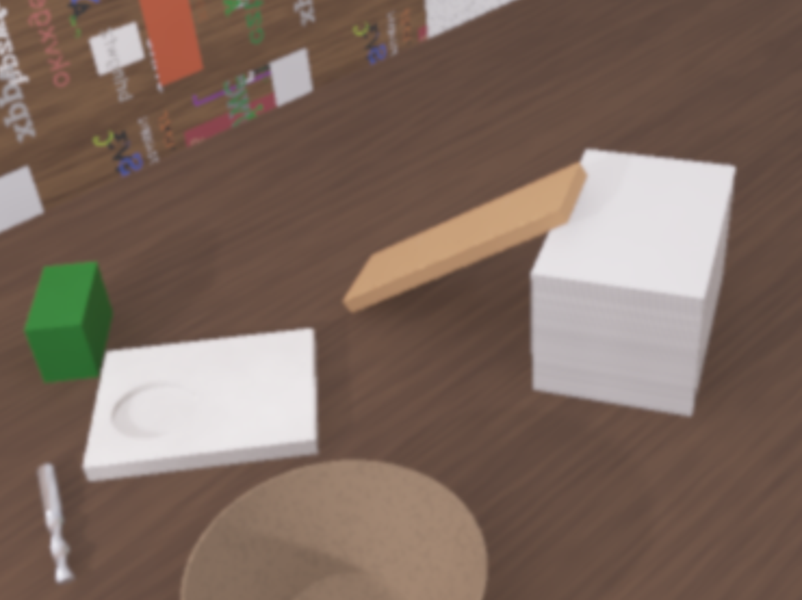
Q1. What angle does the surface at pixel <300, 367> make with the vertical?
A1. Approx. 89°.

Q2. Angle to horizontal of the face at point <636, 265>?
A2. Approx. 0°.

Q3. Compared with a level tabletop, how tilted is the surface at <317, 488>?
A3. Approx. 51°.

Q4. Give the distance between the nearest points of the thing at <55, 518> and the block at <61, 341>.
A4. Approx. 6 cm.

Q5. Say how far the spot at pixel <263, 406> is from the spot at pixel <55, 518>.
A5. Approx. 9 cm.

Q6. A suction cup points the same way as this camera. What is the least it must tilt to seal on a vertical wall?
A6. Approx. 37°.

